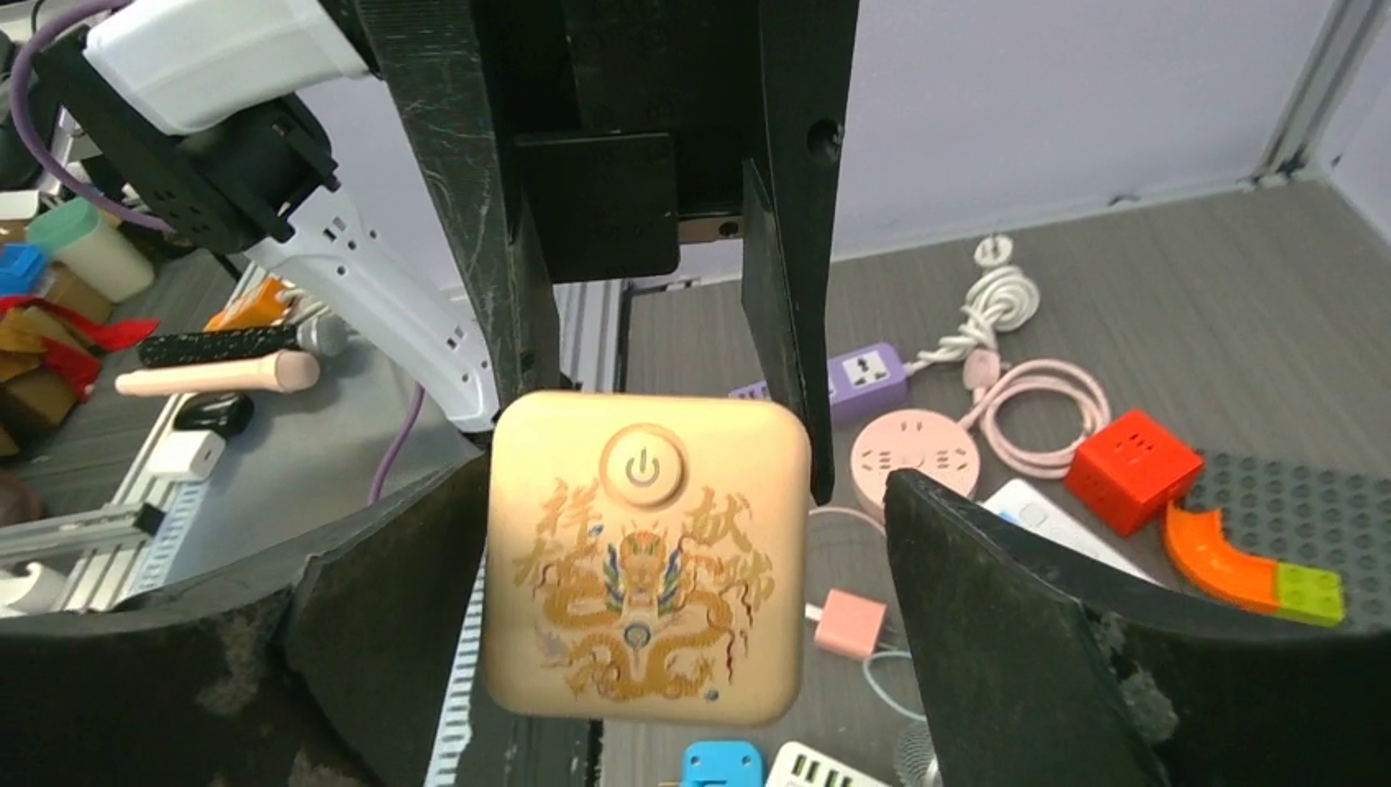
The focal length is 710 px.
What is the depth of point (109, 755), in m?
0.056
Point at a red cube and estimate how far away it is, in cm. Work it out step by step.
Location: (1137, 468)
Opposite edges: (1093, 512), (1167, 431)
Size in pixels = sqrt((1167 - 1093)^2 + (512 - 431)^2) = 110 px
True size: about 7.8 cm
Depth = focal length * true size / size in pixels = 710 * 7.8 / 110 = 50.3 cm
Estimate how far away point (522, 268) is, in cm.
15.7
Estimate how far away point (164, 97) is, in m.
0.344
